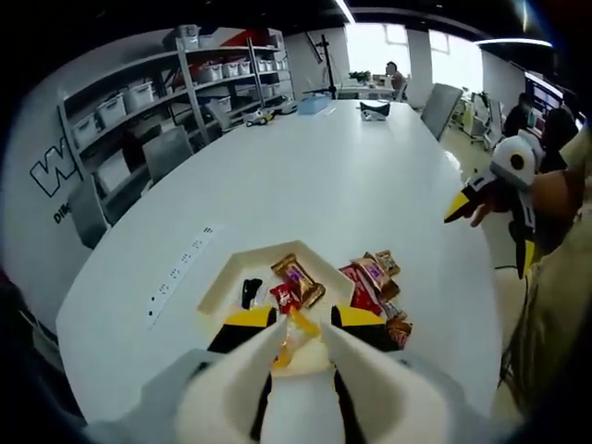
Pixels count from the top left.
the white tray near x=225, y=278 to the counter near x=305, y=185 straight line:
0.30 meters
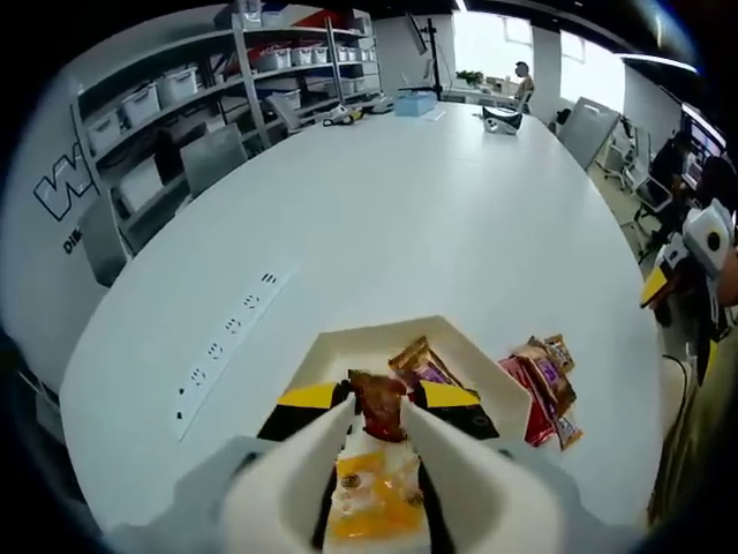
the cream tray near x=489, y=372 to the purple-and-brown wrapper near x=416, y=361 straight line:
0.06 meters
